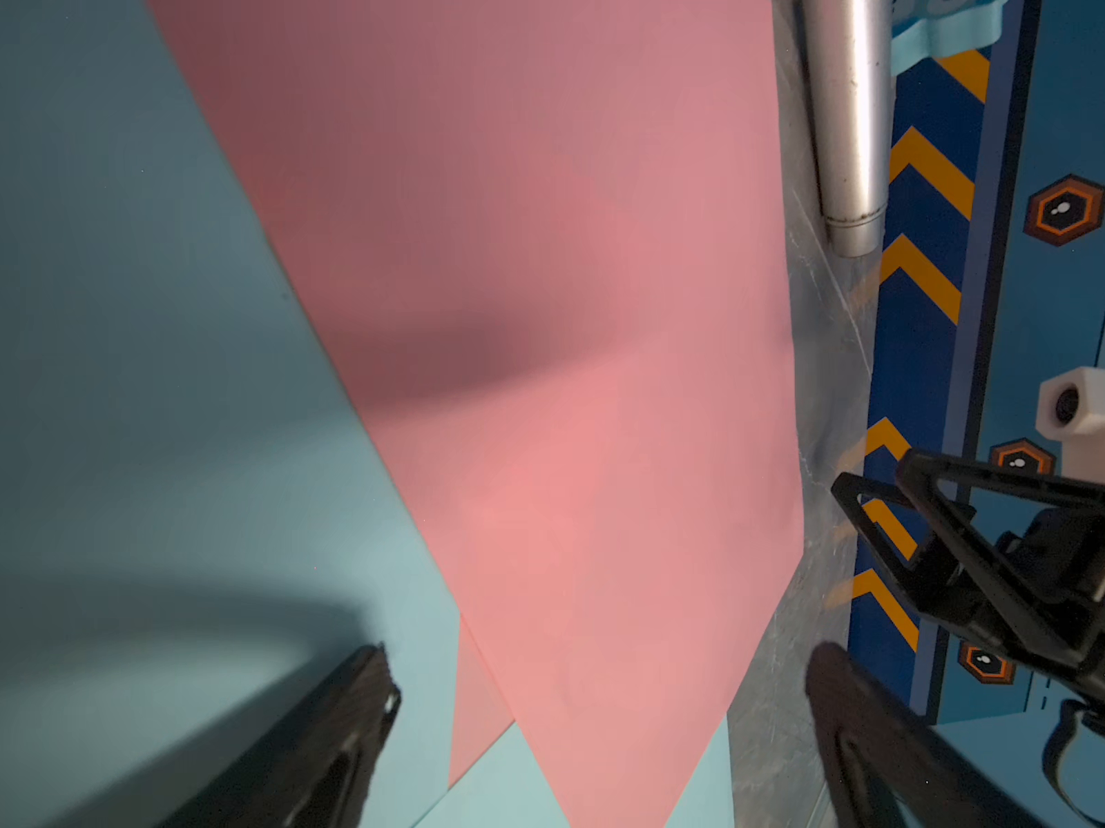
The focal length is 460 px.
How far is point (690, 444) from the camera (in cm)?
18.8
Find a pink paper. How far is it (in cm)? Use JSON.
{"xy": [481, 722], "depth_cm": 12.6}
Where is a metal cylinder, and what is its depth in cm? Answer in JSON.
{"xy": [849, 27], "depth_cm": 19.5}
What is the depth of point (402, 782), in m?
0.11
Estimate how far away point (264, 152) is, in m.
0.08
